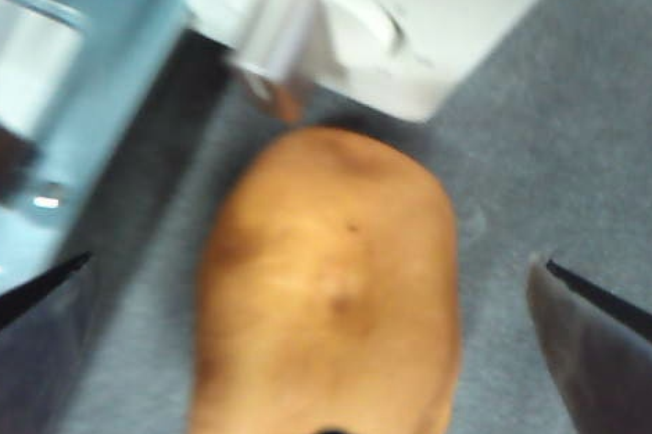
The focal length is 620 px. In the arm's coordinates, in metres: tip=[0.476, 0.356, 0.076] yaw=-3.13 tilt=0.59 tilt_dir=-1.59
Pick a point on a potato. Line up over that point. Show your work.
Potato: at (328, 304)
Going straight down, the gripper lands at: (324, 269)
Gap right in the picture ≈ 0.001 m
Gap up in the picture ≈ -0.007 m
Picture right, in the arm's axes = (cos(yaw), sin(yaw)) = (cos(-3.13), sin(-3.13)) = (-1.000, -0.012)
Picture up, in the arm's axes = (-sin(yaw), cos(yaw)) = (0.012, -1.000)
Move = gap right * picture right + gap up * picture up = 0.001 * (-1.000, -0.012) + (-0.007) * (0.012, -1.000) = (-0.001, 0.007) m
Goal = tip + move = (0.476, 0.356) + (-0.001, 0.007) = (0.475, 0.363) m
Length of the move = sqrt((-0.001)^2 + 0.007^2) = 0.007 m
Lined up already (within 0.02 m)? 0.007 < 0.02, so yes
